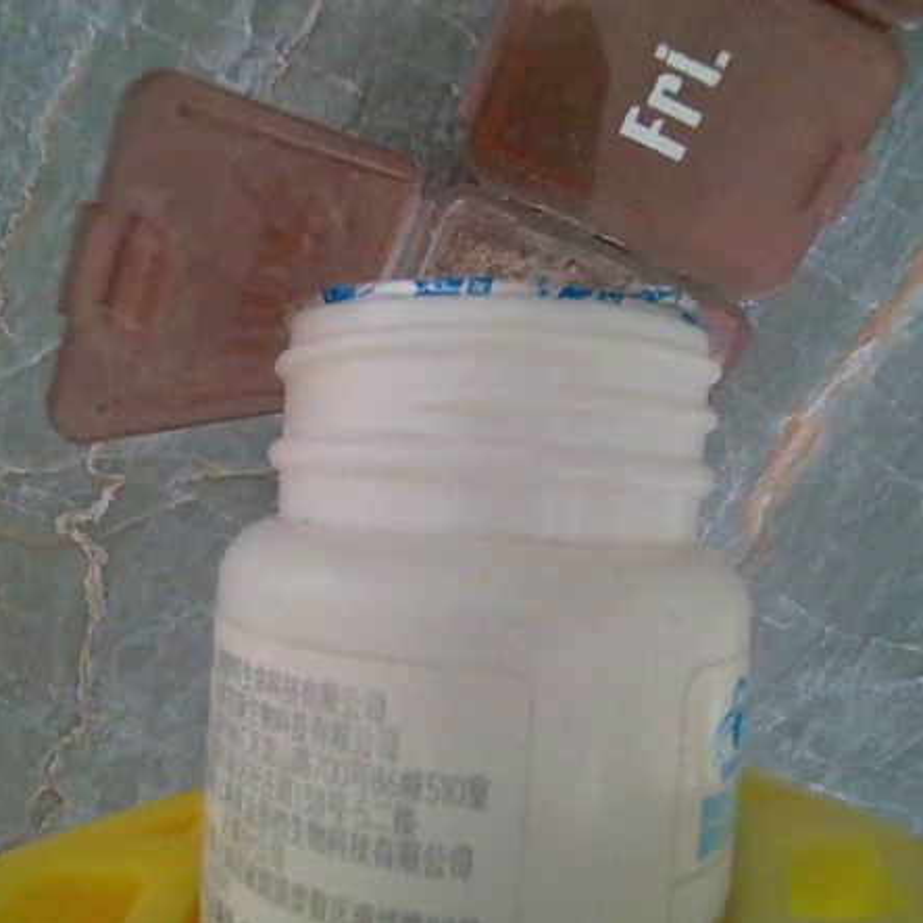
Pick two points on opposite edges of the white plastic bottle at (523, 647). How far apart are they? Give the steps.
True size ~ 4.1 cm
Edge pixels: (217, 634), (746, 657)
Size in pixels = sqrt((746 - 217)**2 + (657 - 634)**2) = 529 px
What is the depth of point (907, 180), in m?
0.105
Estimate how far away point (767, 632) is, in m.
0.134
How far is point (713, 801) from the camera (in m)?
0.060
